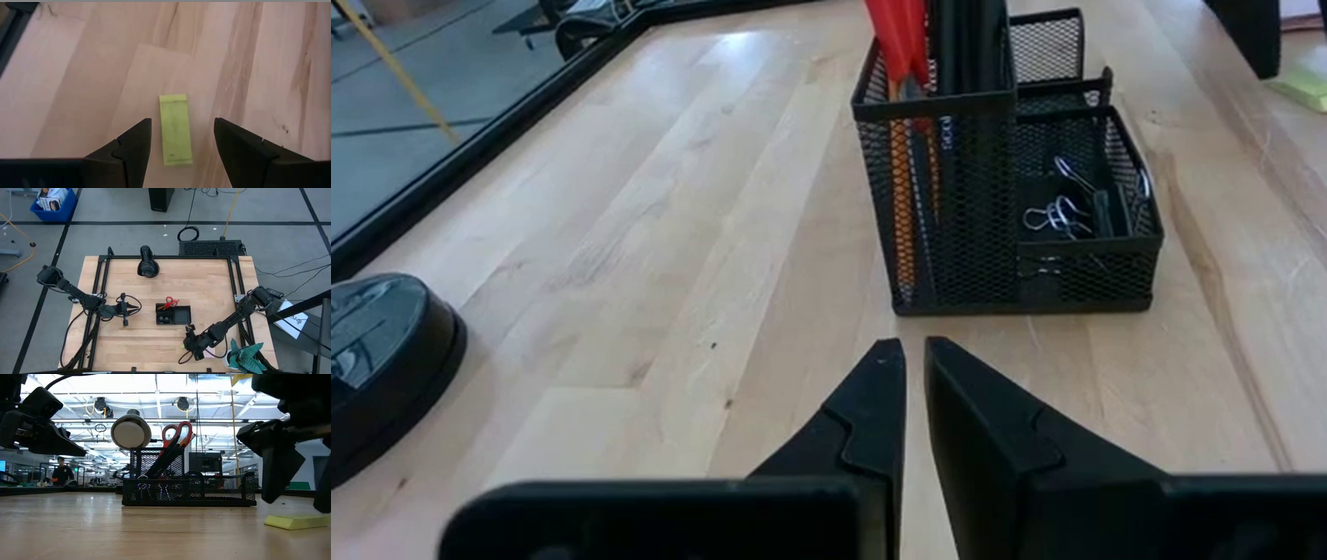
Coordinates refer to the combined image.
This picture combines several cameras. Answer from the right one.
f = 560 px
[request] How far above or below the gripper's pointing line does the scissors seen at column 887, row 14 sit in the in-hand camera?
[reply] 0.072 meters up.
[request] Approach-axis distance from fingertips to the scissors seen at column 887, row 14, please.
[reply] Around 0.147 meters.
